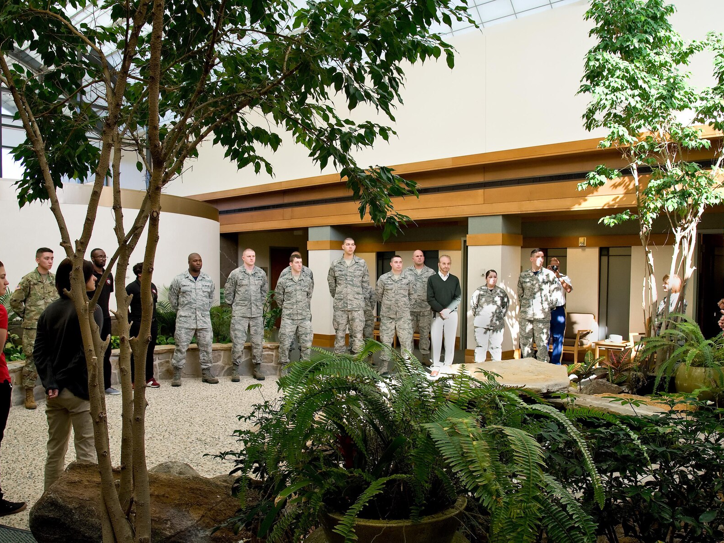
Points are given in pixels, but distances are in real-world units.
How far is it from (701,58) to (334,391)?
24.4ft

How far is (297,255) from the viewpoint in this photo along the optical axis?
7.19 m

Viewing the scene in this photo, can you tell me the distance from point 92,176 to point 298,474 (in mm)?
14005

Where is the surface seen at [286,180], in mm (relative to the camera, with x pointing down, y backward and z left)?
(-1800, -11056, 1511)

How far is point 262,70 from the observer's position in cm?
260

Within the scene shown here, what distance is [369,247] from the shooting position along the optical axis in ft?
38.5

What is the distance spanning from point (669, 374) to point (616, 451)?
11.1ft

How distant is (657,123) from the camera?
6.07 meters

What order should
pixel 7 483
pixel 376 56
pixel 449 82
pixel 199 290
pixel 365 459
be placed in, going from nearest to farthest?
pixel 365 459 < pixel 376 56 < pixel 7 483 < pixel 199 290 < pixel 449 82

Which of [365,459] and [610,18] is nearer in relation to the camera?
[365,459]

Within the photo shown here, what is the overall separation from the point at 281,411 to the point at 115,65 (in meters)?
2.10

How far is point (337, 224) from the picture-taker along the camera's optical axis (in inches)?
409

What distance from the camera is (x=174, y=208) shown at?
1002 cm

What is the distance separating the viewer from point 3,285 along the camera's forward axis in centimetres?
297

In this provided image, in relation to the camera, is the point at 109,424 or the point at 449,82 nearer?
the point at 109,424

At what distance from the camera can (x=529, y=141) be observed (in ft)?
27.3

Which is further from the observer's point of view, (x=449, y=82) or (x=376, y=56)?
(x=449, y=82)

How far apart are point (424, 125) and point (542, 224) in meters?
2.68

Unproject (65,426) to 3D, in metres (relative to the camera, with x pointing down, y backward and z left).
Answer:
(0.84, -2.98, 1.60)

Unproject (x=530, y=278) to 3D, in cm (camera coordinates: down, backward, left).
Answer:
(9, -747, -223)

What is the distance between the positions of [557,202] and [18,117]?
701 cm

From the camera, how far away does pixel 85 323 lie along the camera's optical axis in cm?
190

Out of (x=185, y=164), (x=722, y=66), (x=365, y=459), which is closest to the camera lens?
(x=365, y=459)
